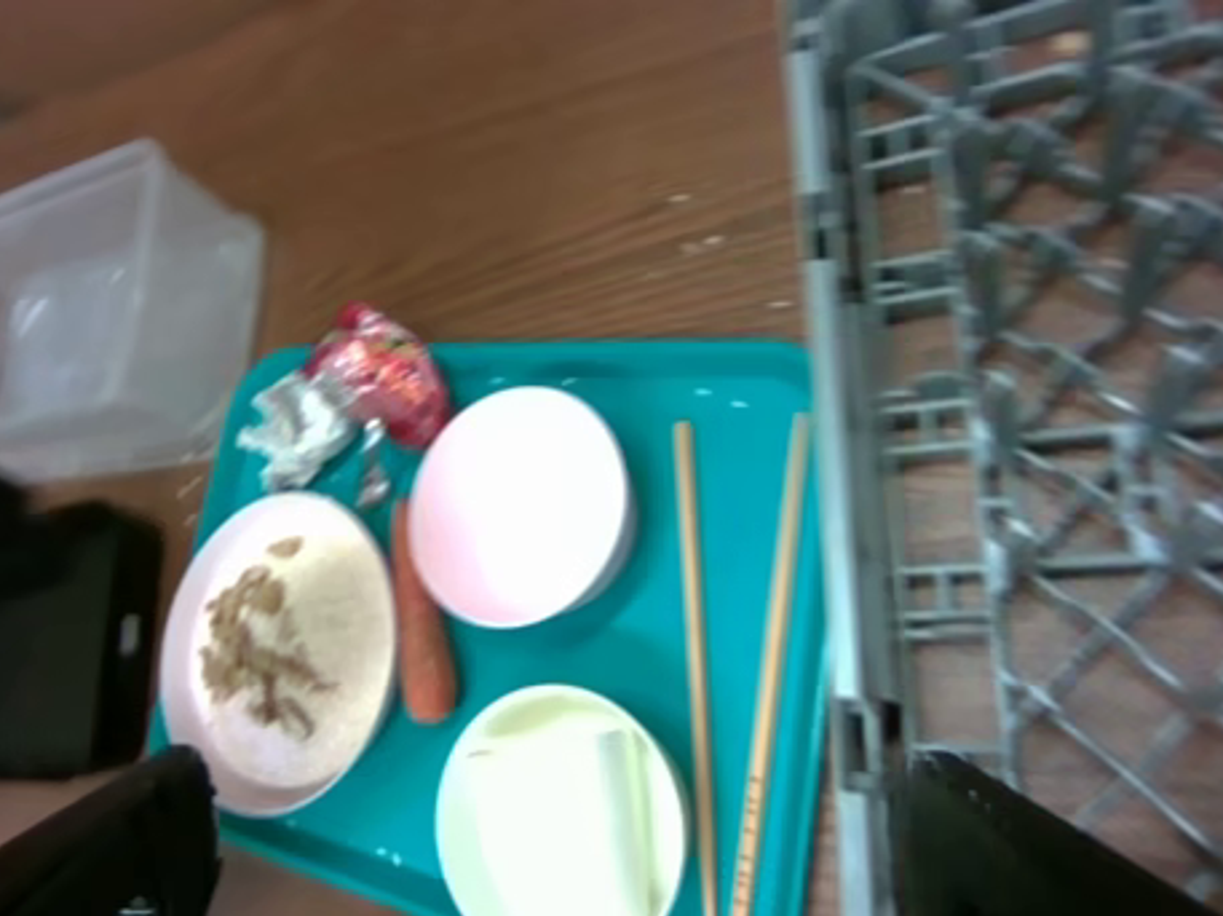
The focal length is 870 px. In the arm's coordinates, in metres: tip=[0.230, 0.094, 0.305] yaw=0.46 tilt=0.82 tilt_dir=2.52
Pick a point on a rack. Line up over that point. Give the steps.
Rack: at (1122, 403)
Spot straight below the gripper: (856, 747)
Gap right in the picture ≈ 0.101 m
Gap up in the picture ≈ 0.131 m
Picture right, in the arm's axes = (cos(yaw), sin(yaw)) = (cos(0.46), sin(0.46)) = (0.896, 0.444)
Picture up, in the arm's axes = (-sin(yaw), cos(yaw)) = (-0.444, 0.896)
Move = gap right × picture right + gap up × picture up = 0.101 × (0.896, 0.444) + 0.131 × (-0.444, 0.896) = (0.032, 0.162) m
Target = tip + move = (0.230, 0.094) + (0.032, 0.162) = (0.262, 0.256) m
Distance to move = √(0.032² + 0.162²) = 0.165 m
Already lined up (within 0.02 m)? 0.165 ≥ 0.02, so no
